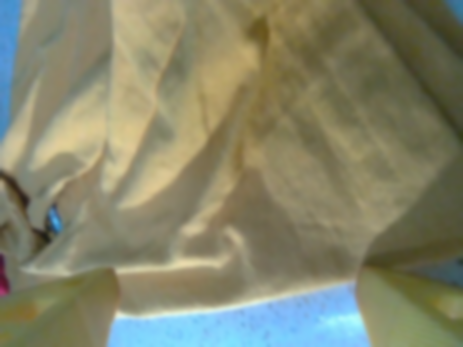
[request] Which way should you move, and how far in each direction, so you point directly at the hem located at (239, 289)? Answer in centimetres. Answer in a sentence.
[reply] Slide 0.2 centimetres to the right and 3.6 centimetres down.
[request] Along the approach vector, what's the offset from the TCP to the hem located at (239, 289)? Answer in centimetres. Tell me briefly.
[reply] Estimated 2.9 centimetres.
